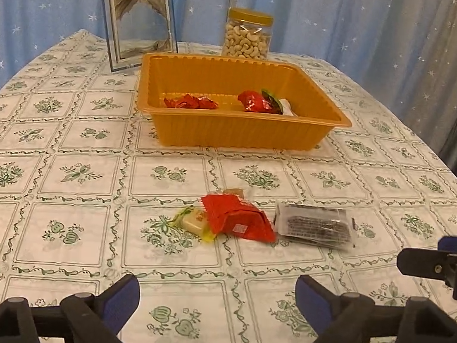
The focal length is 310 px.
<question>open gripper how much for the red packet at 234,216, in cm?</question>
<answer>3.3cm.</answer>
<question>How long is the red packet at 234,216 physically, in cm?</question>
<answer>6.0cm.</answer>
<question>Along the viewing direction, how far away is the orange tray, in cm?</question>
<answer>47.6cm.</answer>
